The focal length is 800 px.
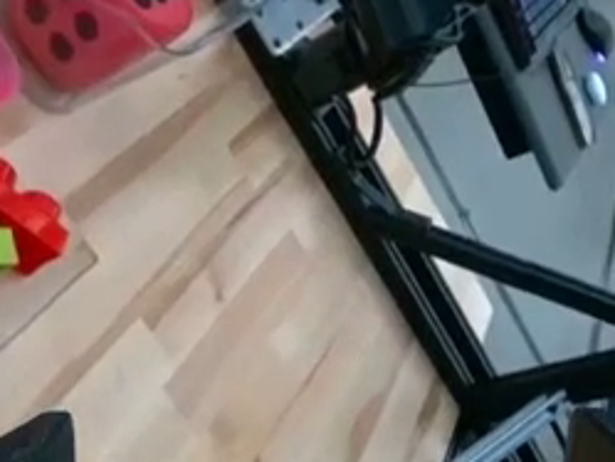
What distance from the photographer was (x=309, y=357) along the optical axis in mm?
633

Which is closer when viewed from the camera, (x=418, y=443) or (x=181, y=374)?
(x=181, y=374)

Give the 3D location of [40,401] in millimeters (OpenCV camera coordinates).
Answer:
(-145, 93, 421)

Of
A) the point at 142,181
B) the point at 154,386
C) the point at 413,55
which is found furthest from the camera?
the point at 413,55

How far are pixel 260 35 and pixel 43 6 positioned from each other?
258mm

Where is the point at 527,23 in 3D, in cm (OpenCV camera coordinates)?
(28.7, -27.0, 110.0)

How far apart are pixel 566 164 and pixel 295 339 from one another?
682 mm

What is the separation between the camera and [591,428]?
10.2 cm

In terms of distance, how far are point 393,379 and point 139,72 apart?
35.4 centimetres

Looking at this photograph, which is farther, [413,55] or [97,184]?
[413,55]

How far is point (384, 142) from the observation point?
84.0 centimetres

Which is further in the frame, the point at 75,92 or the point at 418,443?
the point at 418,443

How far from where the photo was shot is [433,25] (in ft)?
2.049

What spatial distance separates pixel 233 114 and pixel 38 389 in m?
0.310

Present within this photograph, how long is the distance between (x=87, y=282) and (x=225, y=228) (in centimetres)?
14.8

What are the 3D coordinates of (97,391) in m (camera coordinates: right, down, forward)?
(-0.123, 0.094, 0.454)

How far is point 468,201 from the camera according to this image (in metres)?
3.059

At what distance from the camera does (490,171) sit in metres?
3.341

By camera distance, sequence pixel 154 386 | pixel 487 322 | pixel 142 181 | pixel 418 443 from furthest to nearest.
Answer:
1. pixel 487 322
2. pixel 418 443
3. pixel 142 181
4. pixel 154 386

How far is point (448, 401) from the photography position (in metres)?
0.794

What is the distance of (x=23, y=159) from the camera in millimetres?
468

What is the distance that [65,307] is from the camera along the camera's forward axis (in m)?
0.456
